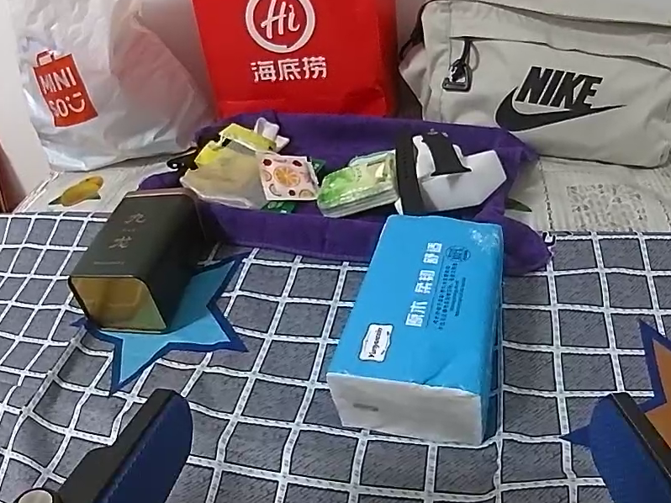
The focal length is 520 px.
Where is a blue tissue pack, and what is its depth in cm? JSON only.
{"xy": [424, 324], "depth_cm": 30.1}
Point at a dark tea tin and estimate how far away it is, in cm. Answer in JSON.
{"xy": [138, 261], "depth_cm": 36.3}
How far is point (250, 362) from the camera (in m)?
0.361
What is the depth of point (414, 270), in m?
0.341
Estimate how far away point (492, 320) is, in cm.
30.9
